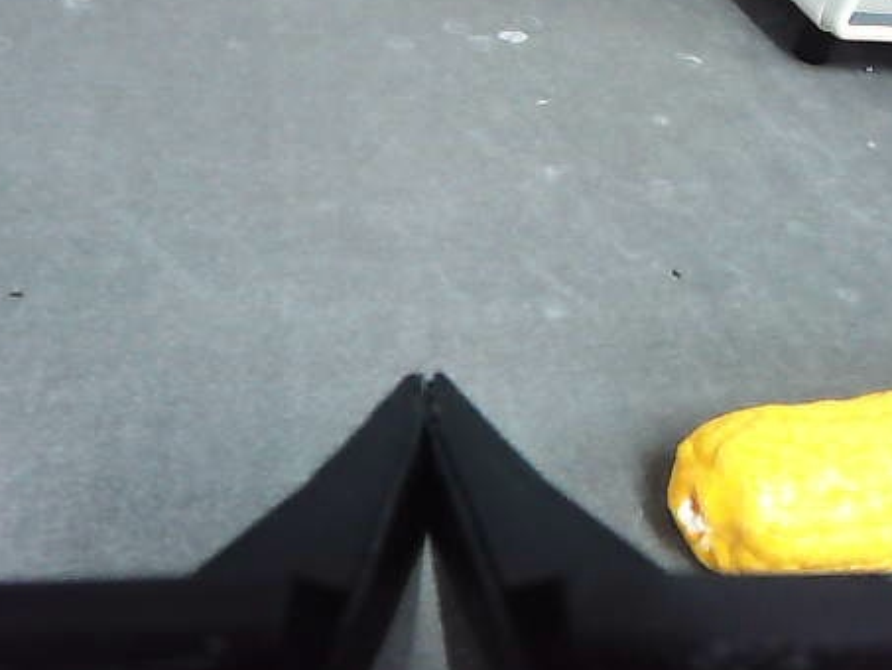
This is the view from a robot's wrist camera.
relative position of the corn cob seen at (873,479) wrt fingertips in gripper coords Right by 103 millimeters, down by 58 millimeters, forward by 69 millimeters.
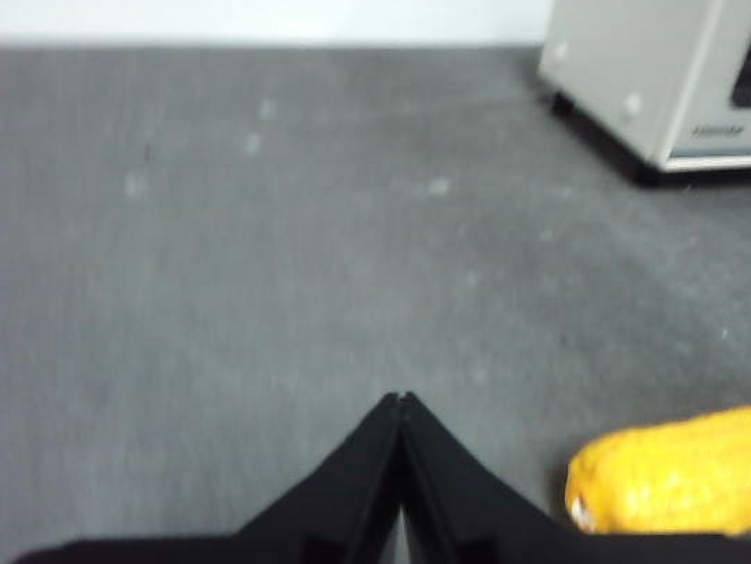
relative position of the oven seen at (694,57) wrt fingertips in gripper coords Right by 186 millimeters, up by 67 millimeters, forward by 321 millimeters.
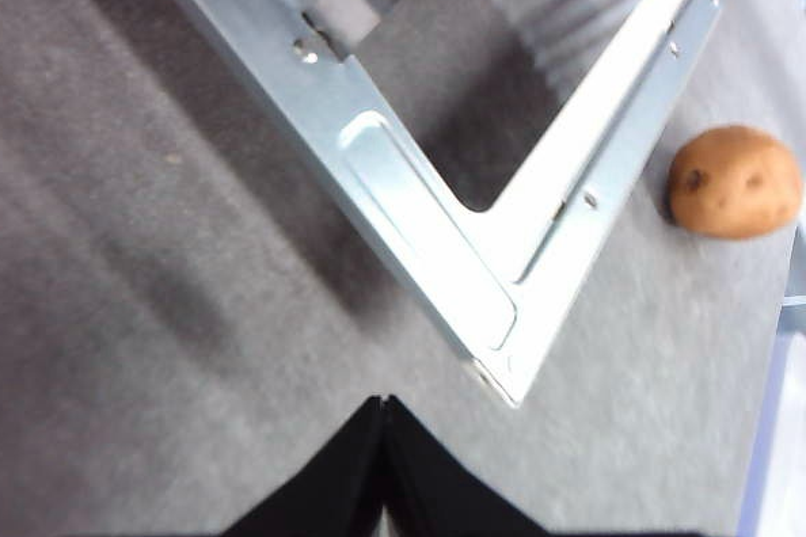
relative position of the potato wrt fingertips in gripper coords Right by 182 millimeters, up by 12 millimeters, forward by 217 millimeters.
